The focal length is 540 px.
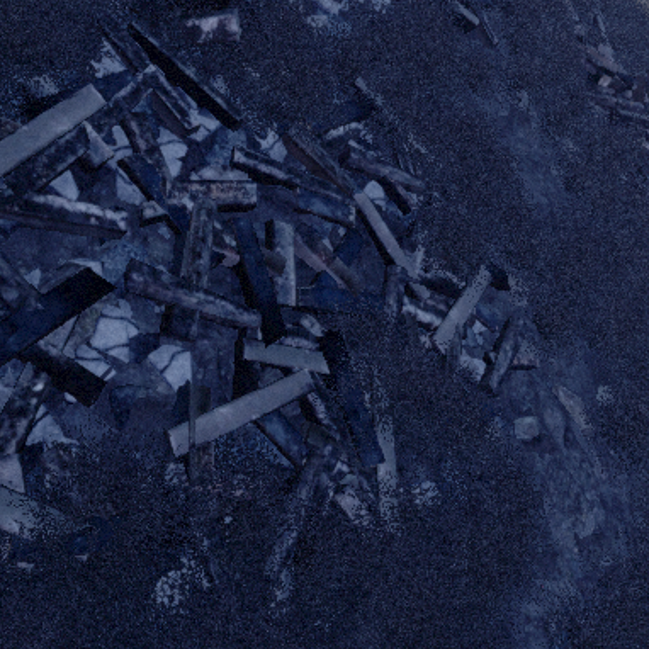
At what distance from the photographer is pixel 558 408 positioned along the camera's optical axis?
6.78m

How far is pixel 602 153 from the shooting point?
9380 millimetres

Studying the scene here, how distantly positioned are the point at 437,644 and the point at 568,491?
2921 millimetres

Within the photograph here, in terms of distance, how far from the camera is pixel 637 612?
19.8 ft

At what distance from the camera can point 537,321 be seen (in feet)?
23.1

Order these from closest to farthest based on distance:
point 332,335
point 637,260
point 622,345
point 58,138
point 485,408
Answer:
1. point 58,138
2. point 332,335
3. point 485,408
4. point 622,345
5. point 637,260

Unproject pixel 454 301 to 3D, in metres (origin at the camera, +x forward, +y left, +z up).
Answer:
(6.13, -1.38, 0.27)

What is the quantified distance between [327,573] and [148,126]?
381 cm

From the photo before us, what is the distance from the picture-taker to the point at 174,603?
139 inches

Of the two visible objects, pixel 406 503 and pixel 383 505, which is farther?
pixel 406 503

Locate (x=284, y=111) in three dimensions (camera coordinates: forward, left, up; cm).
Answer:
(520, 41, 208)

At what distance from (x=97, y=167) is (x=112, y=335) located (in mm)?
1385

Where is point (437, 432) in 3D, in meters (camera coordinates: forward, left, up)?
(5.23, -1.01, -0.99)

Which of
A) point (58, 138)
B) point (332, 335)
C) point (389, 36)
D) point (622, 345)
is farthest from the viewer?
point (622, 345)

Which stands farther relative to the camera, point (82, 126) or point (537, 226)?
point (537, 226)

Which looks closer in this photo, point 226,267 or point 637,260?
point 226,267

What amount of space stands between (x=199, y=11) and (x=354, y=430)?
14.2 ft

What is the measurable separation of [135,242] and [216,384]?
4.33 ft

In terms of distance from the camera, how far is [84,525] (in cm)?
329

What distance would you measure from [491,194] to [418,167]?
1.10 metres

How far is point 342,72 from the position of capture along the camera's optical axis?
6263 mm

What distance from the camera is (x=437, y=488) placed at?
5.34m

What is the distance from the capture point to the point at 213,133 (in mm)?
5038
